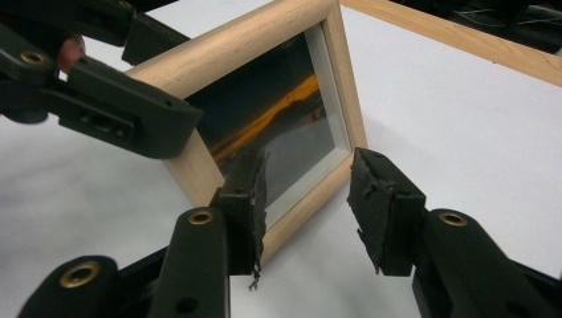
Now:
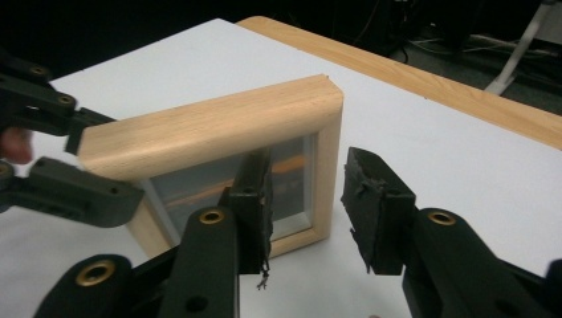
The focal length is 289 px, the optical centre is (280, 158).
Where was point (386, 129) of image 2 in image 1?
[448, 94]
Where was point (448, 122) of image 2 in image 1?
[523, 90]
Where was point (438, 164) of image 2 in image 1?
[510, 136]
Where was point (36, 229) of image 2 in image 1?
[75, 179]
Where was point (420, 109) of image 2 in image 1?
[488, 74]
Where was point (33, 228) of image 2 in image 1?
[73, 177]
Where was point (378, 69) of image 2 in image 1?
[435, 31]
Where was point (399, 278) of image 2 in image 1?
hidden
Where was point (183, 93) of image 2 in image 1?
hidden
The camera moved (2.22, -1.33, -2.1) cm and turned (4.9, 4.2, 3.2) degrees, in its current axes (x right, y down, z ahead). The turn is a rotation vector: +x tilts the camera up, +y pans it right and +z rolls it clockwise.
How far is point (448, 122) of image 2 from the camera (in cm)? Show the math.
Same point in image 1: (523, 90)
Lens distortion: small
Corrected for the turn = (523, 90) rotated by (-4.9, -4.2, -3.2) degrees = (482, 107)
Disparity in x = 482 - 448 = 34 px
Pixels from centre = 482 - 280 = 202 px
Depth = (focal length · move right - pixels from centre · move ahead) / disparity = (289 · 2.22 - 202 · (-2.1)) / 34 = (641.58 - (-424.2)) / 34 = 1065.78 / 34 = 31.3 cm
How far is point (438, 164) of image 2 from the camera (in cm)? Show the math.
Same point in image 1: (510, 136)
Lens distortion: small
Corrected for the turn = (510, 136) rotated by (-4.9, -4.2, -3.2) degrees = (476, 150)
Disparity in x = 476 - 438 = 38 px
Pixels from centre = 476 - 280 = 196 px
Depth = (focal length · move right - pixels from centre · move ahead) / disparity = (289 · 2.22 - 196 · (-2.1)) / 38 = (641.58 - (-411.6)) / 38 = 1053.18 / 38 = 27.7 cm
